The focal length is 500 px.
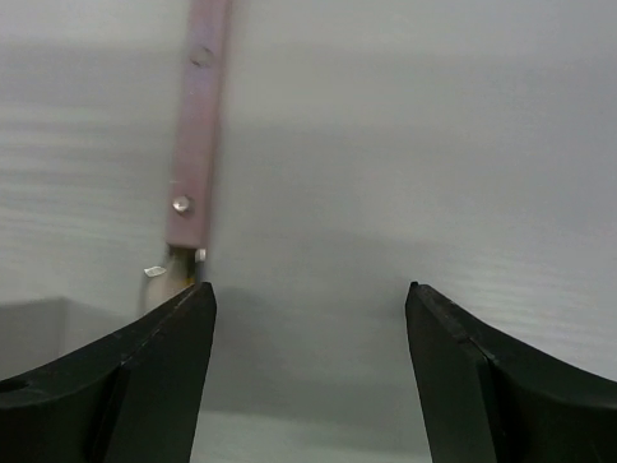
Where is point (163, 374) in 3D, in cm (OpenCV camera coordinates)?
(-2.9, 2.9, 10.2)

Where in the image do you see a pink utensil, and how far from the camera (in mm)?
(200, 112), 158 mm

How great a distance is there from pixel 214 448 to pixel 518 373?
0.104m

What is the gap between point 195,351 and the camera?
127 millimetres

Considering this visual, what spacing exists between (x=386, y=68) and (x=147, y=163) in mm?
81

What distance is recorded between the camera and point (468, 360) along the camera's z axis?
0.090 metres

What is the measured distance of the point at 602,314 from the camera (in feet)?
0.478

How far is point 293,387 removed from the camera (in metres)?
0.151

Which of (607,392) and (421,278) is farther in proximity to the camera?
(421,278)

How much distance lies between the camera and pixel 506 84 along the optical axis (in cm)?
15.2

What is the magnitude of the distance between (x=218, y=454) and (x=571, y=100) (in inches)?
5.94

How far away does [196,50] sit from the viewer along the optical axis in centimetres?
15.8

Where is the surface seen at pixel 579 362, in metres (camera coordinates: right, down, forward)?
(0.079, 0.038, 0.146)

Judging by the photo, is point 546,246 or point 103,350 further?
point 546,246

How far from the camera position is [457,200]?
0.495ft

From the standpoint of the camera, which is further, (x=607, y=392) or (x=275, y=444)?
(x=275, y=444)

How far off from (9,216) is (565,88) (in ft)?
0.586

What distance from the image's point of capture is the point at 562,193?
149mm
